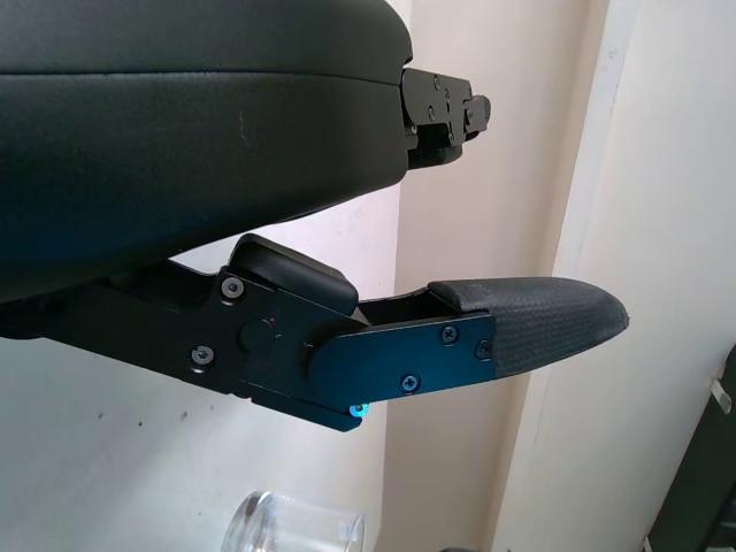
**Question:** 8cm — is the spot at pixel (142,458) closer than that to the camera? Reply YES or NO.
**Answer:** NO

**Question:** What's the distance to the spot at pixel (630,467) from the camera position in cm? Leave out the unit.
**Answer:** 83.8

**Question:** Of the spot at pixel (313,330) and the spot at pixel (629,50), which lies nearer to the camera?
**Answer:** spot at pixel (313,330)

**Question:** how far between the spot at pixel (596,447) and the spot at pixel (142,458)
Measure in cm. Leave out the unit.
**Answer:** 85.7

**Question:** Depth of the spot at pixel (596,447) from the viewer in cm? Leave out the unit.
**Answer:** 83.2

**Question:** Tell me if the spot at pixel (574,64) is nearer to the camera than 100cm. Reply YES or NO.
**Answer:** YES

